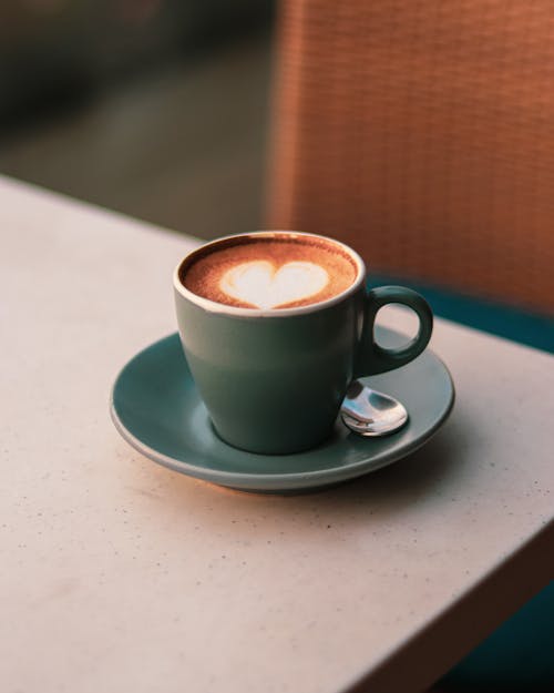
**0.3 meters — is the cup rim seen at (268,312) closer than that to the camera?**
nope

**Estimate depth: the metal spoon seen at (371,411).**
That's 0.69 meters.

